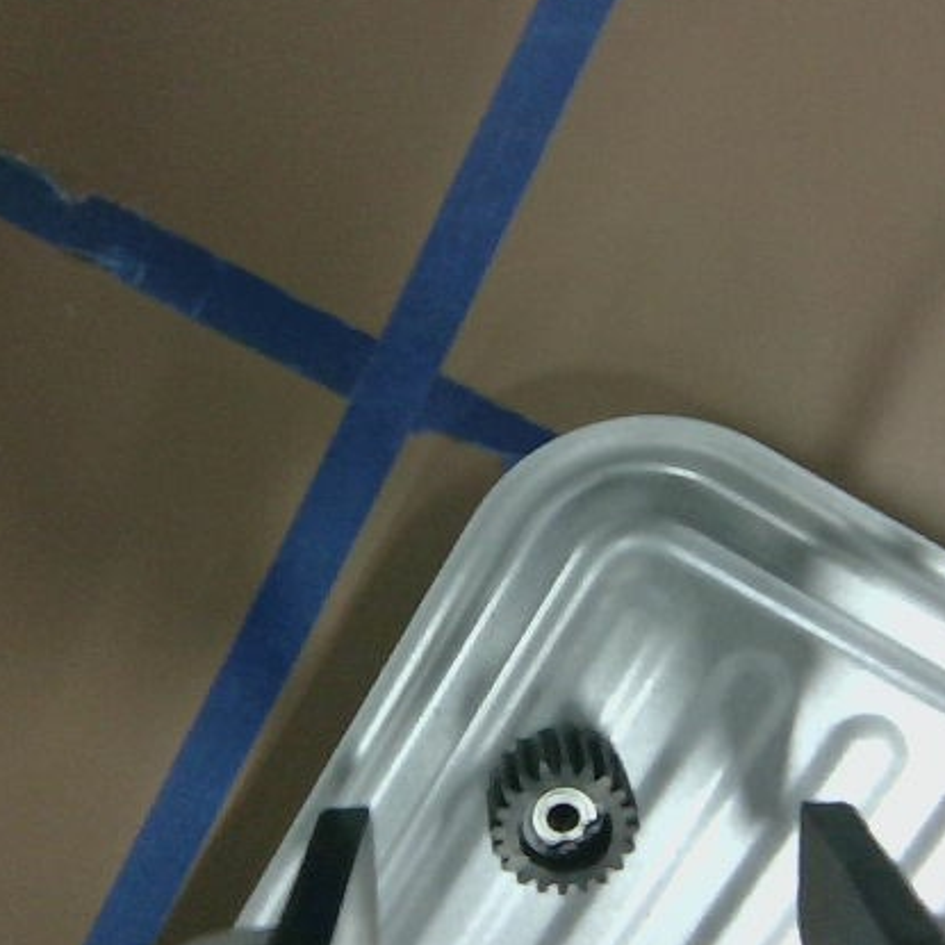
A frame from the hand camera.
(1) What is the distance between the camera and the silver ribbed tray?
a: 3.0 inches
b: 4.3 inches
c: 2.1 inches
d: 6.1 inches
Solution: d
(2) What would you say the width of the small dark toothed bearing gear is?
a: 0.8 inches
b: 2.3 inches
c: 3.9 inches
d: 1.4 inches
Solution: a
